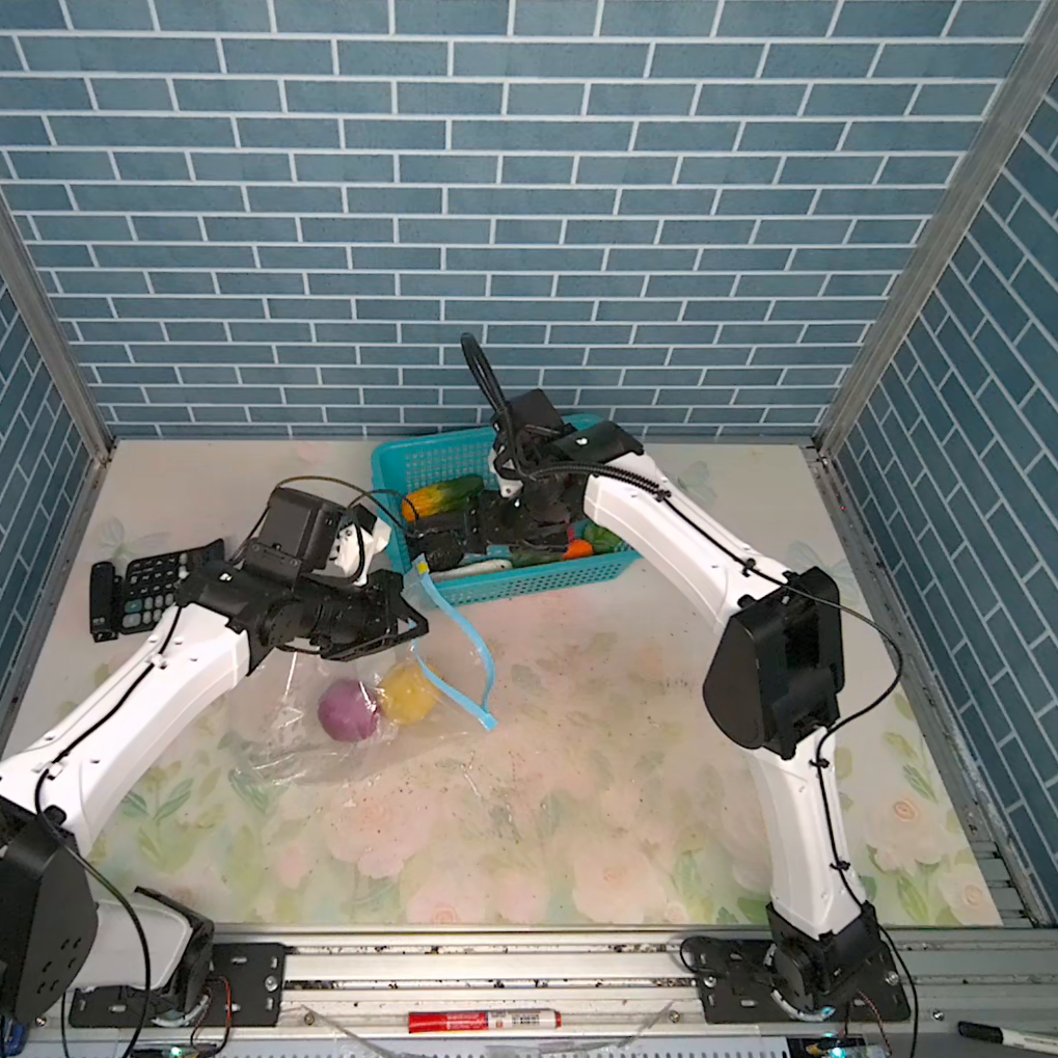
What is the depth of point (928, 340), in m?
1.034
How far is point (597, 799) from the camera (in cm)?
87.5
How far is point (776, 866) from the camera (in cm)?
66.1
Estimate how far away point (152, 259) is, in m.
1.015
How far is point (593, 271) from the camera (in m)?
1.033
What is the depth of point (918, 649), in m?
1.055
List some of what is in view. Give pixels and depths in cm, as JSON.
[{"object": "black desk calculator", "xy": [145, 577], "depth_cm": 104.8}]
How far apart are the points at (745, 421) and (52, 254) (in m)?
1.058
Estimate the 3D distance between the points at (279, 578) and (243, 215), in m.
0.556
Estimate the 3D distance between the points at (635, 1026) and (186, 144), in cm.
106.4
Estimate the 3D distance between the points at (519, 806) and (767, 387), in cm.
75.0
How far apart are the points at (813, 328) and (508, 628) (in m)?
0.623
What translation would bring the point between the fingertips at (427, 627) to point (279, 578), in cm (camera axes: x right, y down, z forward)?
-12.0, -6.6, -16.1
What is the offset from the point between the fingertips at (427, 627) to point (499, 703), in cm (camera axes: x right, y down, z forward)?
8.9, 11.9, 15.9
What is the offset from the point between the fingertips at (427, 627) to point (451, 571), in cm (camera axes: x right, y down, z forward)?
2.9, -4.0, 22.3
